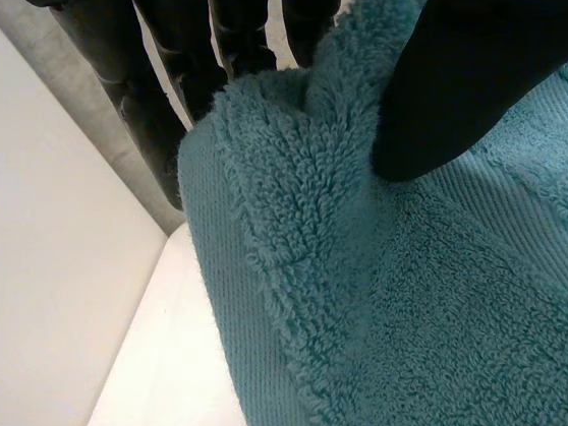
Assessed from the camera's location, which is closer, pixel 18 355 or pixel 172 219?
pixel 18 355

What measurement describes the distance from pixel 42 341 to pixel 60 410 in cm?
5.5

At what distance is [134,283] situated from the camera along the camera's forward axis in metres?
0.477

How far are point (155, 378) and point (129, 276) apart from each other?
0.651ft

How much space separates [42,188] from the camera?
16.57 inches

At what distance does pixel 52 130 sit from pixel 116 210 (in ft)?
0.409

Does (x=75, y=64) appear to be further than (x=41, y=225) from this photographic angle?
Yes

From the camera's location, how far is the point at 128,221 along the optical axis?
0.550m

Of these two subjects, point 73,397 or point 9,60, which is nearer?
point 73,397

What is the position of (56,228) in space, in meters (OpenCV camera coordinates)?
(-0.228, 0.015, 0.406)

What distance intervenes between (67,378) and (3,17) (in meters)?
0.476

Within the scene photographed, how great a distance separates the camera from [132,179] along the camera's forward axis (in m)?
0.612

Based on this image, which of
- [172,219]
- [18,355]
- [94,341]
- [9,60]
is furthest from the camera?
[172,219]

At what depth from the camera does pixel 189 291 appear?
406 millimetres

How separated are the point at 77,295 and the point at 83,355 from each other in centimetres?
6.1

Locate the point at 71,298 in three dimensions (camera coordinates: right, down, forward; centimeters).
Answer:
(-19.4, 7.8, 37.1)

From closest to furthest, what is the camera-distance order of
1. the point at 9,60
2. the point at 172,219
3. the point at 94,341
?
the point at 94,341, the point at 9,60, the point at 172,219

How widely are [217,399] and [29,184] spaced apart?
0.303 metres

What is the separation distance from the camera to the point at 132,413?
0.284 m

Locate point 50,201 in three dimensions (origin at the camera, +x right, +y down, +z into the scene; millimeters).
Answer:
(-243, -12, 421)

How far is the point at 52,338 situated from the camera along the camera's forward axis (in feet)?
1.072

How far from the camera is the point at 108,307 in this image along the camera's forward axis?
40.9 centimetres

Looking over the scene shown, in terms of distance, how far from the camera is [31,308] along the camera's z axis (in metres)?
0.325
